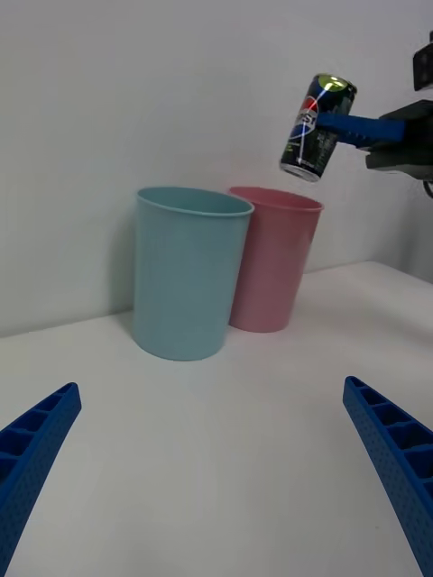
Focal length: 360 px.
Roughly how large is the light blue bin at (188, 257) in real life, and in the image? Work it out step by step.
Real size ≈ 26.5 cm
Edges: (185, 359), (196, 189)
Apparent size = √((196 − 185)² + (359 − 189)²) = 170 px
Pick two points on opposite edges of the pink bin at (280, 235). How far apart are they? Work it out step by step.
Real size ≈ 25.4 cm
Edges: (276, 190), (276, 330)
Apparent size = 330 − 190 = 140 px
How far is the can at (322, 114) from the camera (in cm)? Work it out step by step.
Real size ≈ 11.6 cm
Edges: (298, 175), (338, 77)
Apparent size = √((338 − 298)² + (175 − 77)²) = 106 px
Distance from the camera = focal length × real size / apparent size = 360 × 11.6 / 106 = 39.4 cm
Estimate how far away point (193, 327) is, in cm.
47.4
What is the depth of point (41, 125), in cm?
44.3
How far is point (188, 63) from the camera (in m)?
0.516
